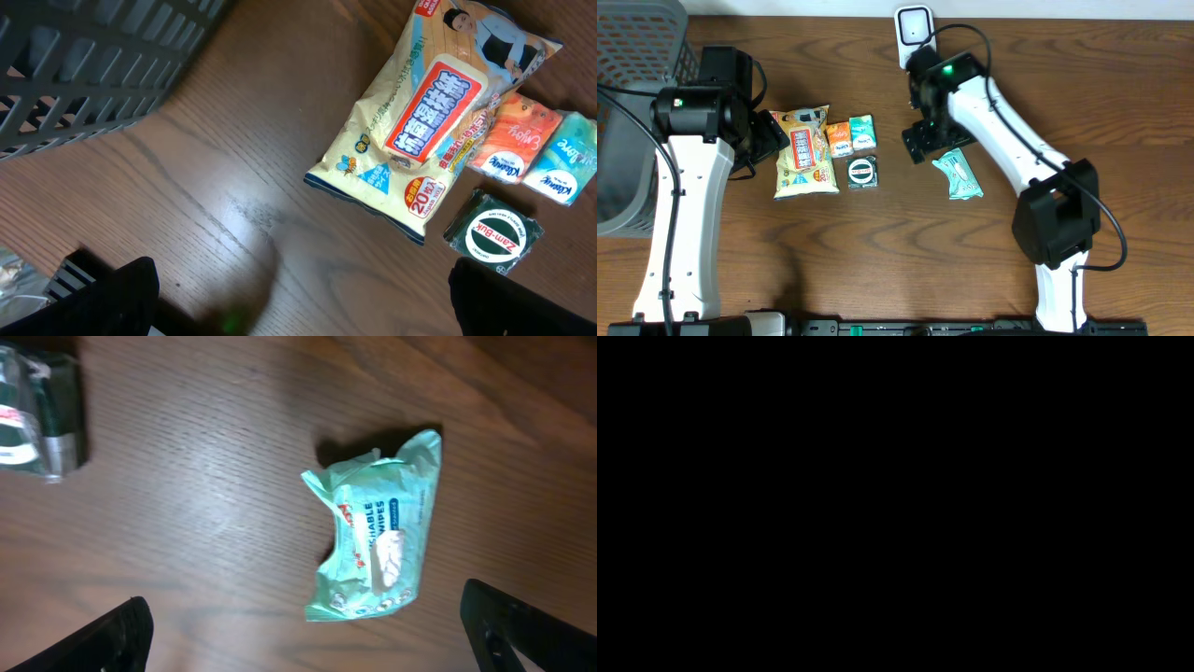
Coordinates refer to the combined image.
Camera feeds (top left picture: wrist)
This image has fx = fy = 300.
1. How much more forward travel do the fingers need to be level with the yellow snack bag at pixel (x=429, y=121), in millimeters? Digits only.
185
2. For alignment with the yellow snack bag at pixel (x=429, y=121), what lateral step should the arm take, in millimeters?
right: 113
